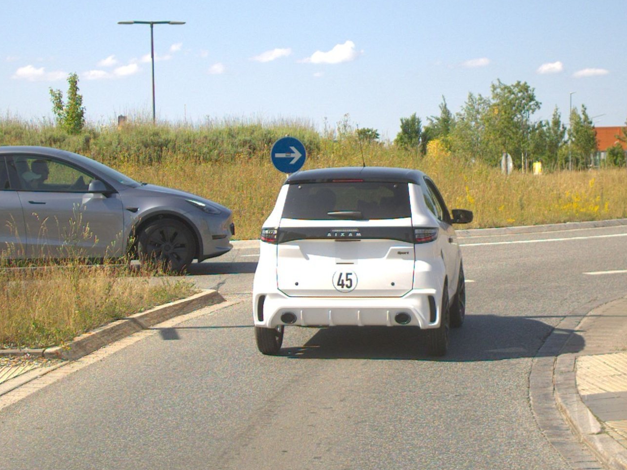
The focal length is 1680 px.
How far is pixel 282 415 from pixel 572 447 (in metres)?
1.94

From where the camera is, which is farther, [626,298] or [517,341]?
[626,298]

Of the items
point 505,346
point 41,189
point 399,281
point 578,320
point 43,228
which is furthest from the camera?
point 41,189

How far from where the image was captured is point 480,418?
10.2m

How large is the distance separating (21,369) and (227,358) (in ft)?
5.36

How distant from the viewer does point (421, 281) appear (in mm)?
12930

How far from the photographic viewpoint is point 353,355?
1318 cm

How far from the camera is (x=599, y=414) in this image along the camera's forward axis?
33.1 ft

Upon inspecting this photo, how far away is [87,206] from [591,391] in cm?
1011

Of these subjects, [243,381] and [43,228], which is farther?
[43,228]

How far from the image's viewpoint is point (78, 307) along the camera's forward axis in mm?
14139

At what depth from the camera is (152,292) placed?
16409 mm

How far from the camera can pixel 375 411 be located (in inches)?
413

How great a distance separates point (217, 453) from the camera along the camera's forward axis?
9.05 m

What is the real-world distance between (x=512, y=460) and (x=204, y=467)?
164 centimetres

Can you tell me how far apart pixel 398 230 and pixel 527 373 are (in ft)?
4.86

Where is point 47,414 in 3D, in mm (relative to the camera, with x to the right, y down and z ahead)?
(-1665, 1117, 10438)

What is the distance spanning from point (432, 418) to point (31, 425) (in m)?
2.46

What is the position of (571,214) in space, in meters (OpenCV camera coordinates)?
(4.45, -0.35, 29.11)

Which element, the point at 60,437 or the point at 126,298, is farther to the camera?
the point at 126,298

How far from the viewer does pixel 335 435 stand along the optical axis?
9812mm

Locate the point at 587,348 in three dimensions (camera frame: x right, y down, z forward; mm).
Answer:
(2213, 912, 13677)

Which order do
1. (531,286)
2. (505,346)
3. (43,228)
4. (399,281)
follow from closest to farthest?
1. (399,281)
2. (505,346)
3. (531,286)
4. (43,228)
